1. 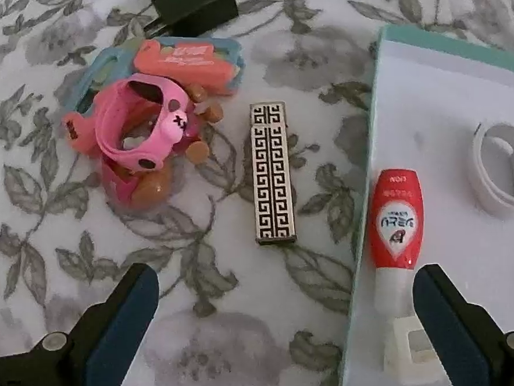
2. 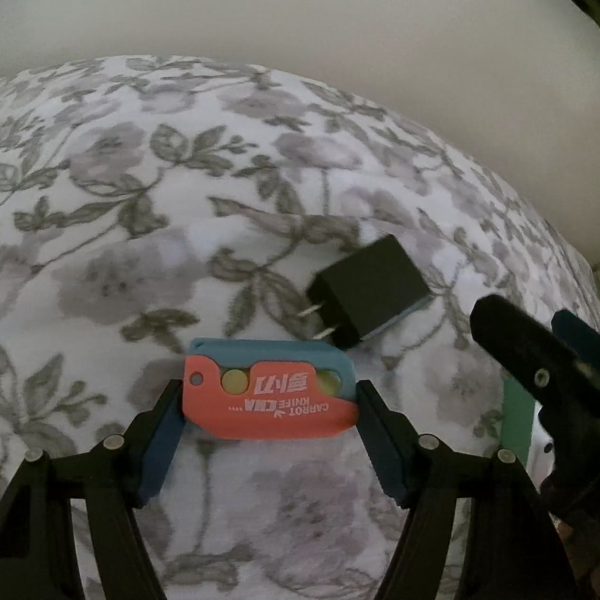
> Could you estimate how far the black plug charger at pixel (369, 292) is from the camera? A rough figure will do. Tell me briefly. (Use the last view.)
Around 130 mm.
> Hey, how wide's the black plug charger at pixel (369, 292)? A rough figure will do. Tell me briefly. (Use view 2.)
Around 38 mm across.
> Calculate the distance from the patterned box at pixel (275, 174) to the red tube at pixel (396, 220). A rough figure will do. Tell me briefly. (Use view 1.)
About 68 mm.
